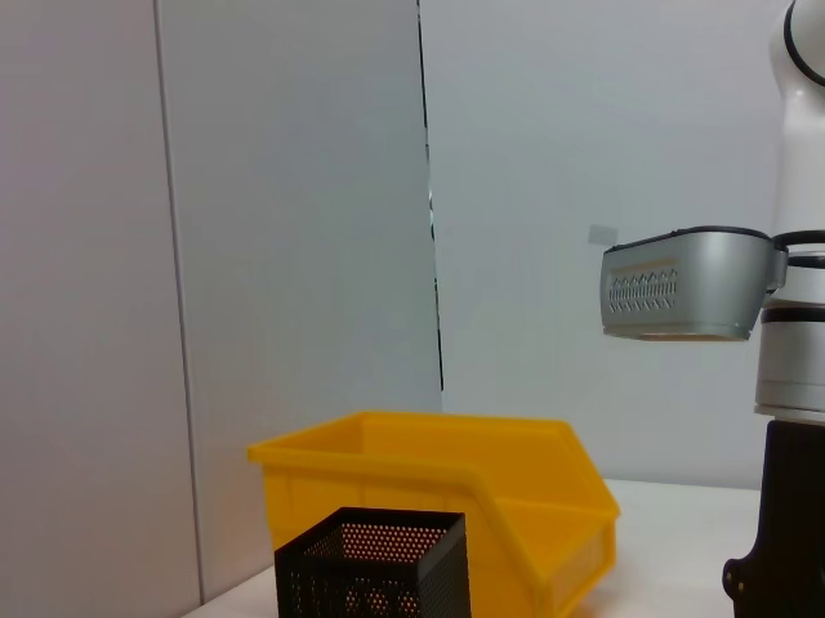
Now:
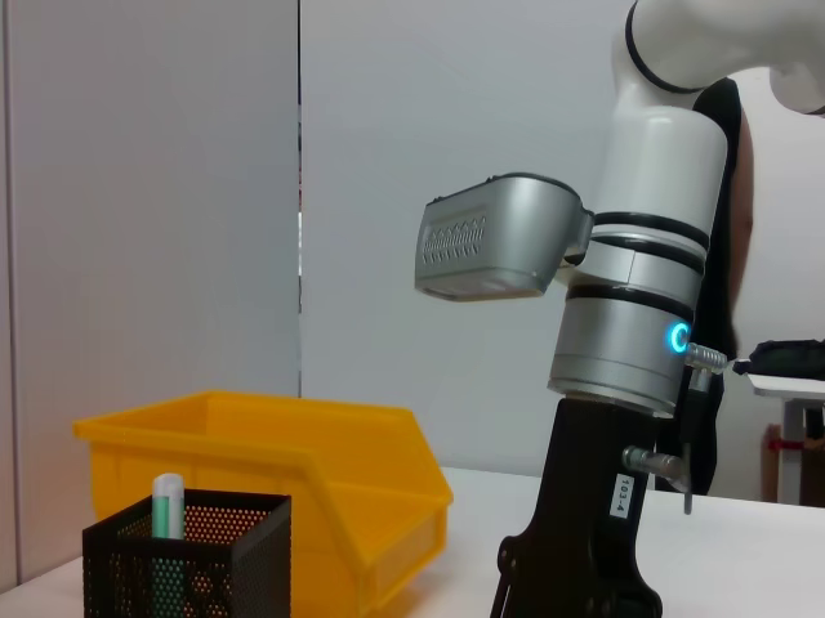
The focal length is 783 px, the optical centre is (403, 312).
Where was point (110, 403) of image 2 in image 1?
[273, 426]
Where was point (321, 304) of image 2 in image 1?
[460, 319]
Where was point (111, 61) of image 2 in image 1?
[256, 102]
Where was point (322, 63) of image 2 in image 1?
[448, 81]
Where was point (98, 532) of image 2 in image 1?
[288, 552]
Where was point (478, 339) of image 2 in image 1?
[626, 344]
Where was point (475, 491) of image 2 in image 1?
[635, 502]
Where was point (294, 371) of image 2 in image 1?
[438, 386]
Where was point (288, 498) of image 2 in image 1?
[461, 516]
